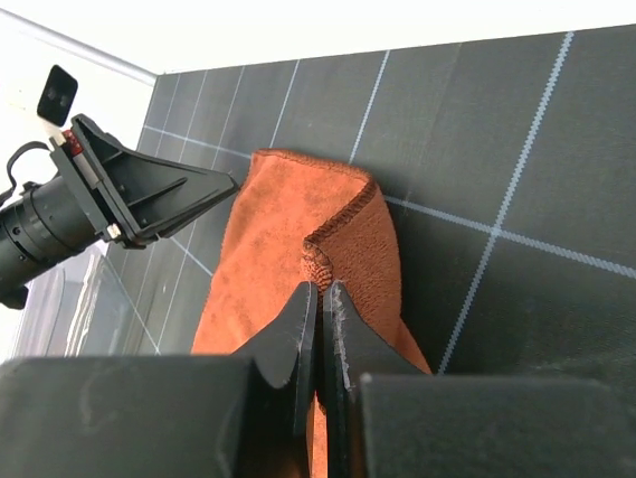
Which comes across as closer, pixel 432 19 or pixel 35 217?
pixel 432 19

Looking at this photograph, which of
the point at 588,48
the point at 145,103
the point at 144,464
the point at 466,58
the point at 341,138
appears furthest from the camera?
the point at 145,103

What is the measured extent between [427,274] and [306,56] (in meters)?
0.21

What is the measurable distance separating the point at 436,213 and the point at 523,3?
3.82 inches

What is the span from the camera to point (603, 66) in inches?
6.20

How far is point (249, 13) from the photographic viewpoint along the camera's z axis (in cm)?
33.0

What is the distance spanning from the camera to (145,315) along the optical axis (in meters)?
0.51

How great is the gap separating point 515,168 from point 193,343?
290mm

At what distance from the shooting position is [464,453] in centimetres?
3.0

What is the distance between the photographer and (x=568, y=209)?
0.16m

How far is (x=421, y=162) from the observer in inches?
8.62

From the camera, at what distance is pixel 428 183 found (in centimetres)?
21.3

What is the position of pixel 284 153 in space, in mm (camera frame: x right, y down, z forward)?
(-22, -56, 291)

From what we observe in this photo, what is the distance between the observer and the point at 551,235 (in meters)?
0.16

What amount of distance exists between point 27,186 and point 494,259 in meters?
0.34

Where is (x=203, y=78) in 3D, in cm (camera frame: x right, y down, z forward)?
(-13.1, -18.5, 50.7)

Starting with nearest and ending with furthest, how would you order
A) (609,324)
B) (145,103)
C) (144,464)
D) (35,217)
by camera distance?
(144,464) → (609,324) → (35,217) → (145,103)

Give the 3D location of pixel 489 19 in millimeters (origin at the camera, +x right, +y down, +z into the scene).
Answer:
(80, -102, 200)

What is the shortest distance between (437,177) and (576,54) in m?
0.07

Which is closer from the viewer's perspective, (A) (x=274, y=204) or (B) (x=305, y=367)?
(B) (x=305, y=367)

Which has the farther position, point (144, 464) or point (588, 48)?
point (588, 48)

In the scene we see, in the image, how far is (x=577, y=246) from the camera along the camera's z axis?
153 millimetres

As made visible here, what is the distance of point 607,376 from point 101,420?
156 millimetres
